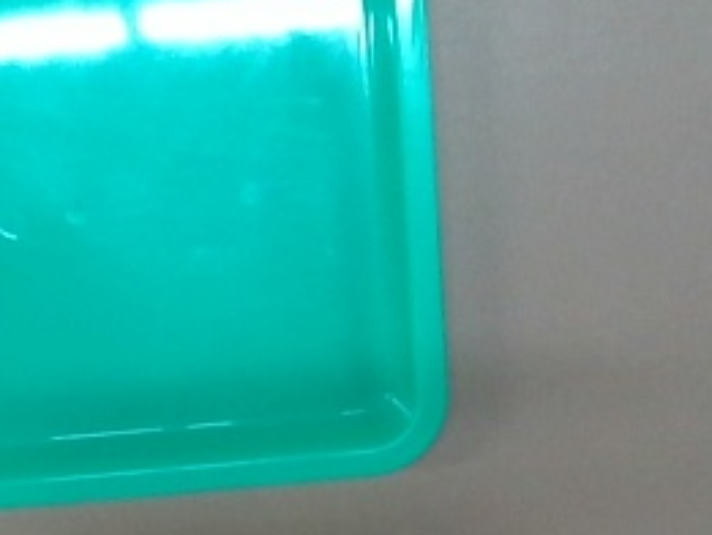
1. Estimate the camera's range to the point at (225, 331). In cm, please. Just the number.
50.7
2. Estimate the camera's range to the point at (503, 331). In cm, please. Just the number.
52.1
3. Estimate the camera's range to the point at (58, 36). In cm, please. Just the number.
48.9
